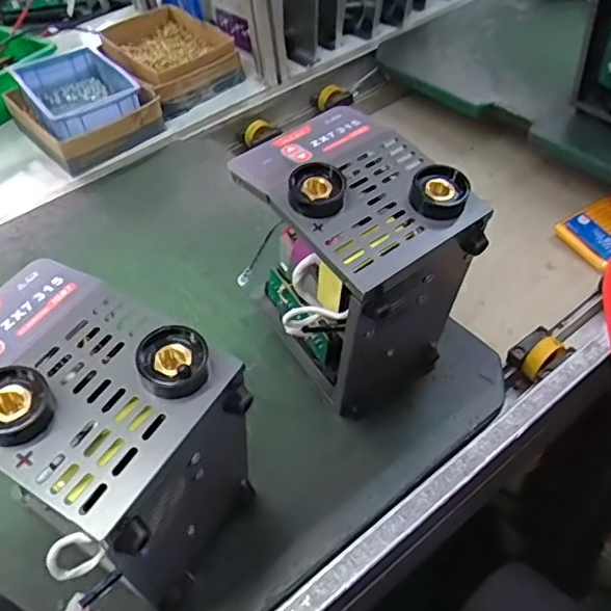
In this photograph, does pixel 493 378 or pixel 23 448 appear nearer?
pixel 23 448

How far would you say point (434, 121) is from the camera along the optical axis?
0.918 metres

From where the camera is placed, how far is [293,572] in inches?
17.35

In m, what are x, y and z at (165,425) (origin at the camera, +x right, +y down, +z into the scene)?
(-0.073, 0.063, 0.306)

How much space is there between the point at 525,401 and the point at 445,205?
0.233m

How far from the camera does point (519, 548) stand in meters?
1.082

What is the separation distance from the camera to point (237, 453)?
46.7 centimetres

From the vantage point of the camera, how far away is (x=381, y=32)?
39.08 inches

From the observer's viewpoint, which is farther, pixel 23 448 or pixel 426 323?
pixel 426 323

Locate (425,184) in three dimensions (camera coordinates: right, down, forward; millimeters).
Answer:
(81, -81, 393)

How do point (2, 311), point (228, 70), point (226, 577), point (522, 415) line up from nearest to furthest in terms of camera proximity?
point (2, 311) → point (226, 577) → point (522, 415) → point (228, 70)

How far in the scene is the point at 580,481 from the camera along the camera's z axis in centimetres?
90.2

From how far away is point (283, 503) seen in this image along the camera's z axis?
0.484 metres

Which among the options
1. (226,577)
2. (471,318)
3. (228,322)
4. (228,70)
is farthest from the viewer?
(228,70)

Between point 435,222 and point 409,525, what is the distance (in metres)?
0.238

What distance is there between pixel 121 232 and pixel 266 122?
307mm

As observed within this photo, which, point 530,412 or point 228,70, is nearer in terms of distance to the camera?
point 530,412

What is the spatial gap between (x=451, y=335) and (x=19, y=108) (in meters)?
0.717

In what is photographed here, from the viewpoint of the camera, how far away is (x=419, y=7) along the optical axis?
100.3 cm

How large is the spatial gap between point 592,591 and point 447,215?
0.960m

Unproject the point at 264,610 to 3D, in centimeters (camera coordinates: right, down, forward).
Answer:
(-3.0, 22.1, 42.5)

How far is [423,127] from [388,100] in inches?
3.19

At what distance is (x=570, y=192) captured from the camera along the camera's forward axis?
32.11 inches
